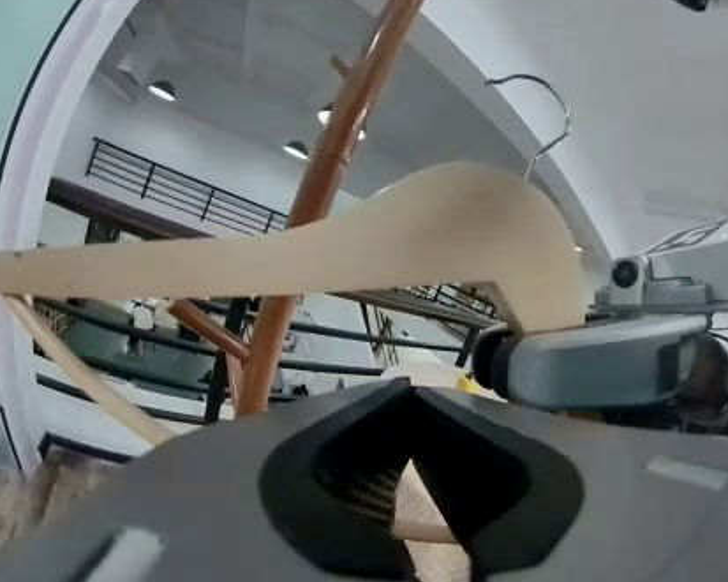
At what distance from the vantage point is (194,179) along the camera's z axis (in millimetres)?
5065

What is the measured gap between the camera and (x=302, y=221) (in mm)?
220

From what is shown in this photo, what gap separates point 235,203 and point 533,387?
672.1cm

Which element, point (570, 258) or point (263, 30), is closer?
point (570, 258)

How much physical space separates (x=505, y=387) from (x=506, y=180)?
74mm

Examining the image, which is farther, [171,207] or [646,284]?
[171,207]

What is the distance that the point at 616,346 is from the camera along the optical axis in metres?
0.064

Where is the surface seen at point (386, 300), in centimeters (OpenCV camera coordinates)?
(10.8, 4.8, 126.8)

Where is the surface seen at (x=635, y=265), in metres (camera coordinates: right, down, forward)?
(0.161, -0.010, 0.110)

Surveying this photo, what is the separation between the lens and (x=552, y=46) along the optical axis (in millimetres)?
1088

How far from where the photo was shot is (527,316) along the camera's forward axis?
3.48 inches

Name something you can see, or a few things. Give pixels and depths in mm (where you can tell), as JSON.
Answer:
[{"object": "thin metal hook", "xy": [566, 115]}, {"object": "brown wooden coat rack", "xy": [337, 138], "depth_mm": 203}, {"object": "pale wooden clothes hanger", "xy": [286, 256]}]

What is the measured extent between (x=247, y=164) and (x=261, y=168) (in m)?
0.328

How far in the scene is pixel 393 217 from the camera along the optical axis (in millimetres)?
80

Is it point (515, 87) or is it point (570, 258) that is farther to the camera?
point (515, 87)

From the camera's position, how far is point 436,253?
82 mm

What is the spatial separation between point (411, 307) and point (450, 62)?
1.297 metres

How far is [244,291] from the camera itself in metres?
0.080
